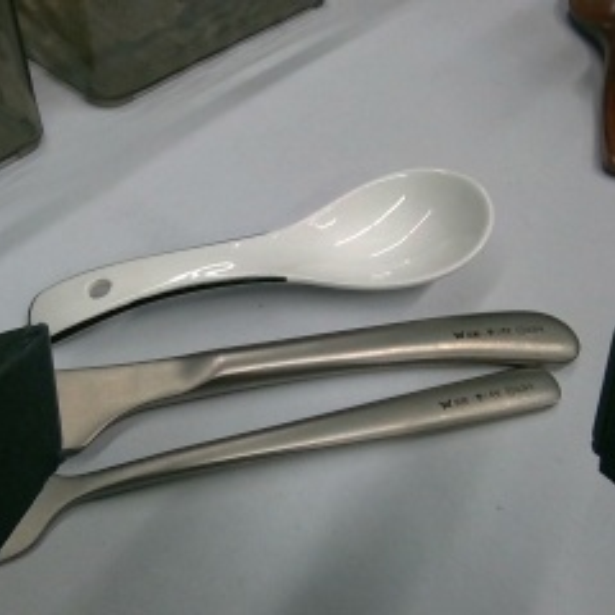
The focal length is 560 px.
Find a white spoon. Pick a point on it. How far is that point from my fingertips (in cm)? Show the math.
Where the fingertips would meet: at (324, 344), depth ≈ 11.4 cm
White spoon: at (349, 237), depth ≈ 16.9 cm
Ahead = object depth − fingertip depth = 16.9 − 11.4 = 5.5 cm
Right of the fingertips ≈ 1.2 cm
Down from the fingertips ≈ -2.9 cm
Straight-line distance = √(ahead² + right² + down²) = √(5.5² + 1.2² + (-2.9)²) = 6.3 cm
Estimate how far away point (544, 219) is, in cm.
20.1
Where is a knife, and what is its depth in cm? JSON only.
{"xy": [349, 352], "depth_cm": 14.9}
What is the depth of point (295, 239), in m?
0.164
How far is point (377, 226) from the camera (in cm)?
17.1
